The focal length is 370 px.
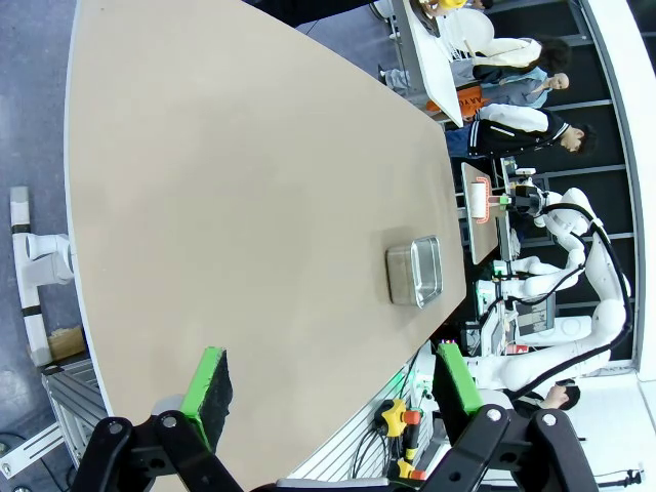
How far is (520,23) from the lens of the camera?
3.809 meters

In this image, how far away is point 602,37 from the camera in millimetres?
3119

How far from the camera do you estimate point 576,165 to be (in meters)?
3.763

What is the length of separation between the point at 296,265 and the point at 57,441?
3.074 feet

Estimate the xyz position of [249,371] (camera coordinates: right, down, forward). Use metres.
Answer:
(-0.081, 0.124, 0.368)

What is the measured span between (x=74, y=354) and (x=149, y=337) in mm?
826

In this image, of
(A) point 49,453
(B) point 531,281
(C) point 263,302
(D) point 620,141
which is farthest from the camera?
(D) point 620,141

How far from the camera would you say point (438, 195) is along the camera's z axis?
40.48 inches

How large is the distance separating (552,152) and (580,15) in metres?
2.018

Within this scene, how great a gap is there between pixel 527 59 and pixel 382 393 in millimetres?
2678

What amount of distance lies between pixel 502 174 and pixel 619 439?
10.497 feet

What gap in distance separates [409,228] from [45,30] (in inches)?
51.45

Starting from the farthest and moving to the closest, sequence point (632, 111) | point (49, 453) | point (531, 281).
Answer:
1. point (632, 111)
2. point (531, 281)
3. point (49, 453)

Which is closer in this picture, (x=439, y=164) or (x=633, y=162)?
(x=439, y=164)

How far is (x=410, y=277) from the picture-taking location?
644mm

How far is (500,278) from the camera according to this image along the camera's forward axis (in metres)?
2.124

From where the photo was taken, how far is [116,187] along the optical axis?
10.33 inches

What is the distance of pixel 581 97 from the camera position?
357.9 cm

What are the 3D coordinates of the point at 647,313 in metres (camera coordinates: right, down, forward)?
(3.612, 0.693, 3.037)

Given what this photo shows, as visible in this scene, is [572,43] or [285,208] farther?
[572,43]

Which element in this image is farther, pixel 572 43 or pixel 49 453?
pixel 572 43

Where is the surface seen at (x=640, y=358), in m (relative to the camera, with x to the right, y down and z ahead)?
(3.540, 1.205, 3.007)

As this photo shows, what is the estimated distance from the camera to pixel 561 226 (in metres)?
1.105
